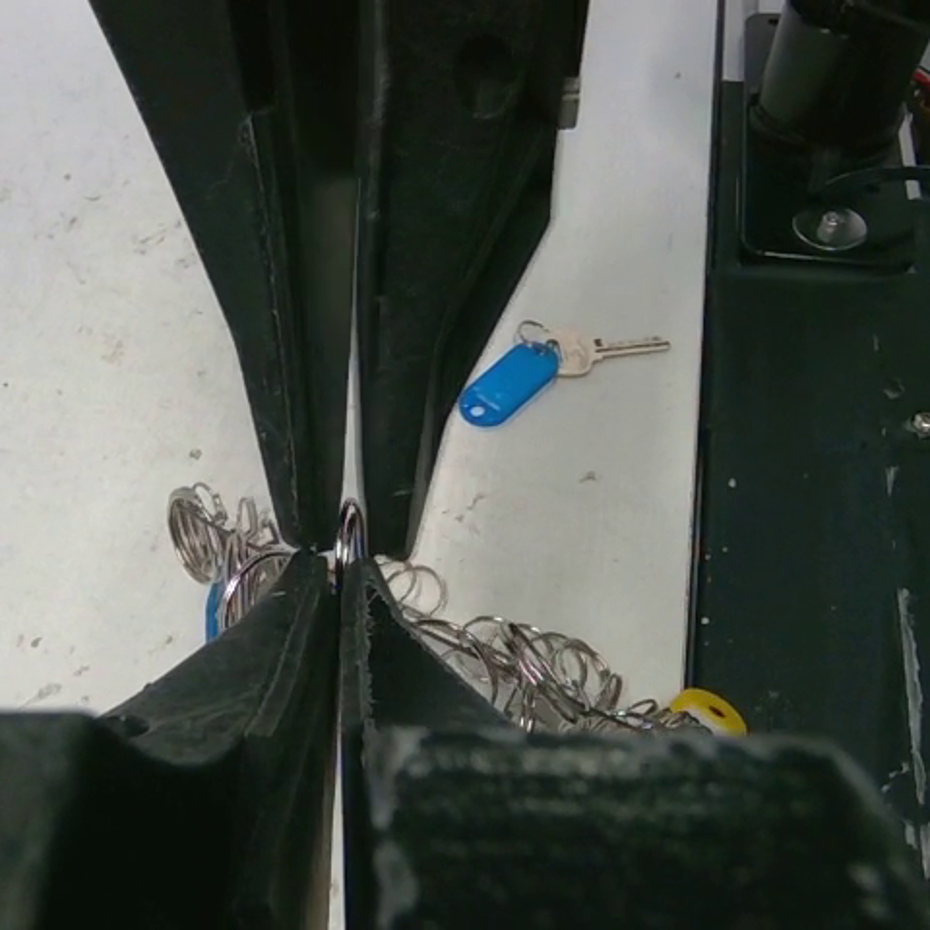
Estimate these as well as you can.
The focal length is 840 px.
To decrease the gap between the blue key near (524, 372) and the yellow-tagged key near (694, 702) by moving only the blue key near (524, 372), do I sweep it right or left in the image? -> right
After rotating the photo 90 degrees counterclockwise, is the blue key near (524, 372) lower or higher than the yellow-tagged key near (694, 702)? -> lower
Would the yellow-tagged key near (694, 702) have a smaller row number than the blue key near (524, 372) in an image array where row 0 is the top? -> no
